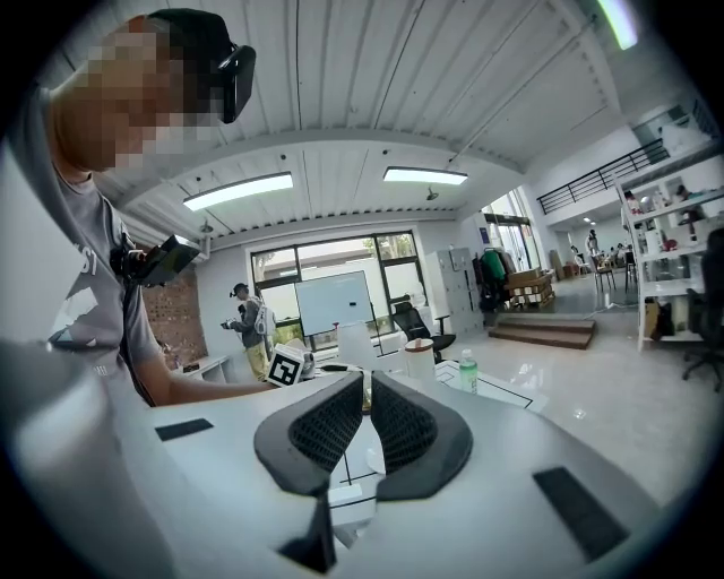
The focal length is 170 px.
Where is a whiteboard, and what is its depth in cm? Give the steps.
Position in the image: (335, 299)
Edge pixels: (298, 310), (368, 295)
Size in the image = √((368 − 298)² + (310 − 295)²) = 72 px
Actual size ≈ 118.3 cm
Depth = focal length × actual size / size in the image = 170 × 118.3 / 72 = 279.3 cm
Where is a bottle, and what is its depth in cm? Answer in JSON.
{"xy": [468, 366], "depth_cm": 49.2}
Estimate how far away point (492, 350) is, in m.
2.288
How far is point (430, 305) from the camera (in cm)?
352.6
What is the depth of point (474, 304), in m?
3.178
